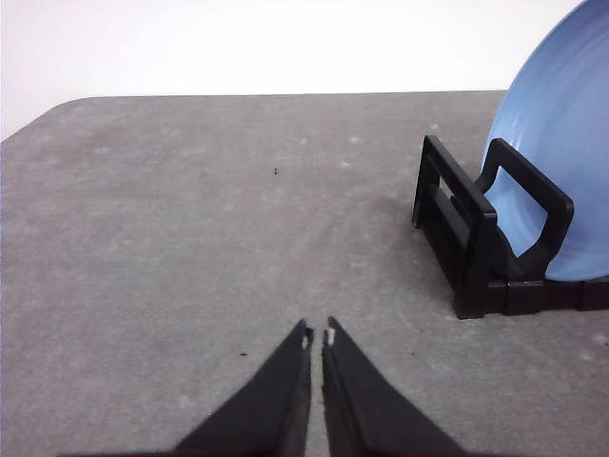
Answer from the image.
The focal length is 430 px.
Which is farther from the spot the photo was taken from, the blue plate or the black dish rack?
The blue plate
